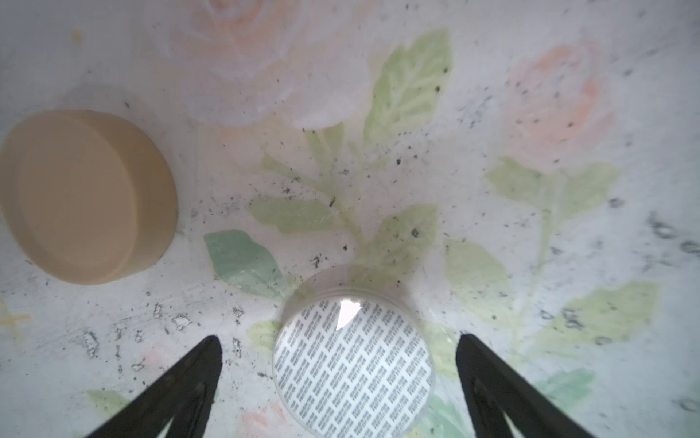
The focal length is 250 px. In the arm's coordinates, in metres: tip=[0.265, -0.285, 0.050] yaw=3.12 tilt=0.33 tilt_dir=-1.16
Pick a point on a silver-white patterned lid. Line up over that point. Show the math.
Silver-white patterned lid: pixel (352, 364)
Going straight down, the gripper lands at: (350, 311)
Gap right in the image ≈ 0.002 m
Gap up in the image ≈ -0.028 m
Image right, in the arm's axes = (cos(yaw), sin(yaw)) = (cos(3.12), sin(3.12)) = (-1.000, 0.022)
Image up, in the arm's axes = (-sin(yaw), cos(yaw)) = (-0.022, -1.000)
Move = gap right · image right + gap up · image up = 0.002 · (-1.000, 0.022) + (-0.028) · (-0.022, -1.000) = (-0.001, 0.028) m
Target = tip + move = (0.265, -0.285) + (-0.001, 0.028) = (0.264, -0.257) m
Length of the move = √((-0.001)² + 0.028²) = 0.028 m
Lined up before the move (within 0.02 m)? 0.028 ≥ 0.02, so no
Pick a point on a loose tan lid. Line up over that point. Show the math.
Loose tan lid: pixel (86, 197)
Going straight down, the gripper lands at: (350, 311)
Gap right in the image ≈ -0.128 m
Gap up in the image ≈ 0.052 m
Image right, in the arm's axes = (cos(yaw), sin(yaw)) = (cos(3.12), sin(3.12)) = (-1.000, 0.022)
Image up, in the arm's axes = (-sin(yaw), cos(yaw)) = (-0.022, -1.000)
Move = gap right · image right + gap up · image up = -0.128 · (-1.000, 0.022) + 0.052 · (-0.022, -1.000) = (0.127, -0.055) m
Target = tip + move = (0.265, -0.285) + (0.127, -0.055) = (0.392, -0.340) m
Length of the move = √(0.127² + (-0.055)²) = 0.138 m
Lined up before the move (within 0.02 m)? 0.138 ≥ 0.02, so no
